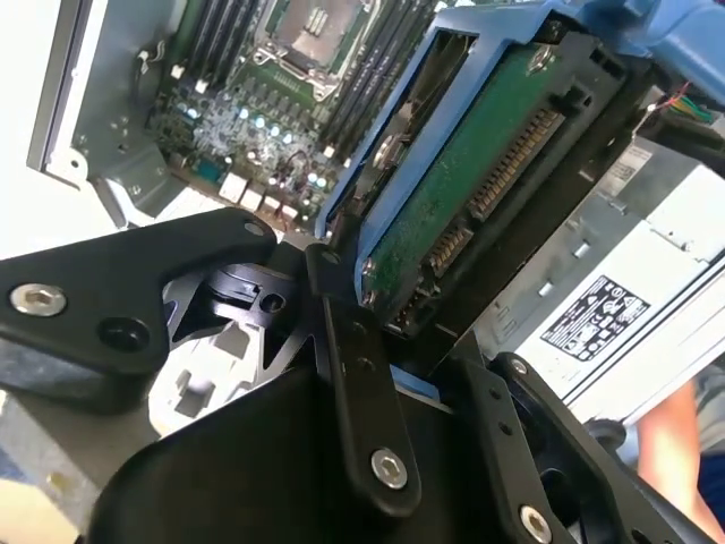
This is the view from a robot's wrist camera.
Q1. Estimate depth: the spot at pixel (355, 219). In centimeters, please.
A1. About 14.3 centimeters.

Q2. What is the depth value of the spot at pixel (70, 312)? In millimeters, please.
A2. About 66 millimeters.

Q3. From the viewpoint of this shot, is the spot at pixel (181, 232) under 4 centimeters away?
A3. No.

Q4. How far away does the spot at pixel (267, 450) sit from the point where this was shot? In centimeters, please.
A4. About 6.9 centimeters.

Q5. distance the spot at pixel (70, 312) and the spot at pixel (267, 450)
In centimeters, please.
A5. About 3.6 centimeters.

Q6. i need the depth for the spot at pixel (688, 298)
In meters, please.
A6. About 0.311 meters.

